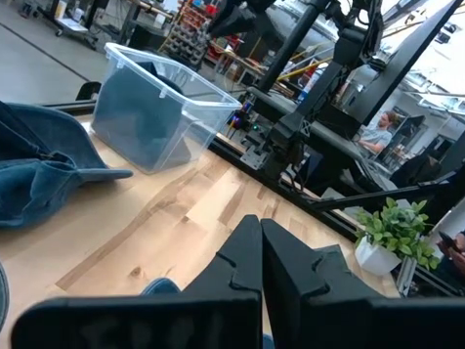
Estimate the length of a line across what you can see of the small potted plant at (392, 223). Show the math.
True span: about 12.8 cm
Edge pixels: (389, 197), (398, 264)
Span in pixels = sqrt((398 - 389)^2 + (264 - 197)^2) = 68 px
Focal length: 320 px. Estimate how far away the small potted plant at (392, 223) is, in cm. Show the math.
Distance = focal length * true span / span in pixels = 320 * 12.8 / 68 = 60.2 cm
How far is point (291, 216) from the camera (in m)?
0.615
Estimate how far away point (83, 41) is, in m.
3.488
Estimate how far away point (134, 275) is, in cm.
31.9
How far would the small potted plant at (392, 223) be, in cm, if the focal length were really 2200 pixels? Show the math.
Distance = focal length * true span / span in pixels = 2200 * 12.8 / 68 = 414.1 cm
